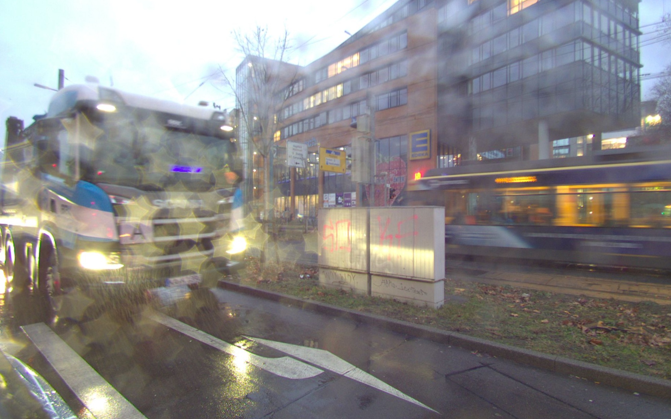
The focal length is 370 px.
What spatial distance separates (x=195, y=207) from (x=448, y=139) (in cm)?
3984

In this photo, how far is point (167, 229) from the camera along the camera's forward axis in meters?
5.09

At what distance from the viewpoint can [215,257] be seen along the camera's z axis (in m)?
5.69

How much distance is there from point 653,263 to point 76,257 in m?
12.5

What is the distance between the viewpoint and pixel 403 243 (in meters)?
5.62

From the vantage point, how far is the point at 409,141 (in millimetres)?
40444

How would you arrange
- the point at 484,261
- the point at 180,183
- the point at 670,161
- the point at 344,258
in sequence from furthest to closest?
the point at 484,261
the point at 670,161
the point at 344,258
the point at 180,183

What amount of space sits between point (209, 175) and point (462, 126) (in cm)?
3825

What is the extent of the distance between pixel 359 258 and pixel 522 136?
40446mm

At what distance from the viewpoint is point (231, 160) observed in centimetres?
631

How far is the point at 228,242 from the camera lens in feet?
20.0

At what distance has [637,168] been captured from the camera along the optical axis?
9.82 m

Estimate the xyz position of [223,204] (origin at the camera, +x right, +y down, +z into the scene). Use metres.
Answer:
(-1.75, -0.07, 5.70)

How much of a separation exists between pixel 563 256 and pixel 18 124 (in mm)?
13976

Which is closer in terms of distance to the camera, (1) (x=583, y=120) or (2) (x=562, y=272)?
(2) (x=562, y=272)

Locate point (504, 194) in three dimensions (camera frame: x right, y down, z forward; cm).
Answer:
(543, -46, 1182)

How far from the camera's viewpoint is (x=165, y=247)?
5.02 meters

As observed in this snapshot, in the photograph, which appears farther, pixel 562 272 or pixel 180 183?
pixel 562 272

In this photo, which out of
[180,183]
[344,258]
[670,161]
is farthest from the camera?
[670,161]

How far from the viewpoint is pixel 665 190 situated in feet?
30.9

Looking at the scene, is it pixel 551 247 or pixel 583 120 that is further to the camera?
pixel 583 120

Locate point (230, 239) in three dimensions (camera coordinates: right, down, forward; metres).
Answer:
(-1.73, 0.48, 5.95)

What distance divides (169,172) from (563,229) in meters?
10.6
